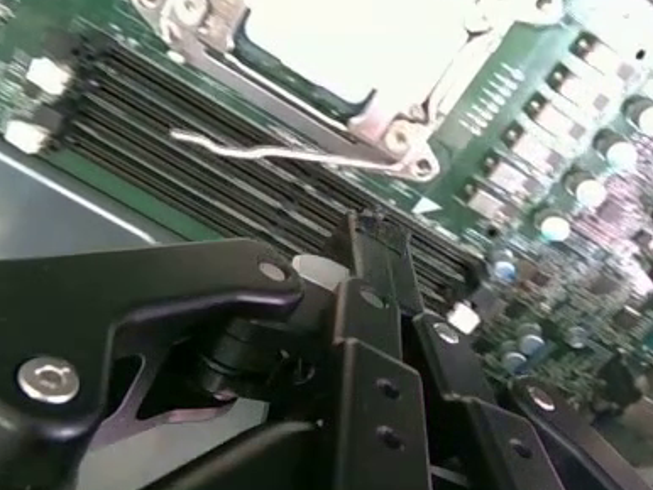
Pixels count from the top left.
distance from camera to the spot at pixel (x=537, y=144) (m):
0.197
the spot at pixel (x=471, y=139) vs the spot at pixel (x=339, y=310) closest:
spot at pixel (x=339, y=310)
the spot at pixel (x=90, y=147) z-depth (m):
0.208
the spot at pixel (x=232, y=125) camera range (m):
0.205
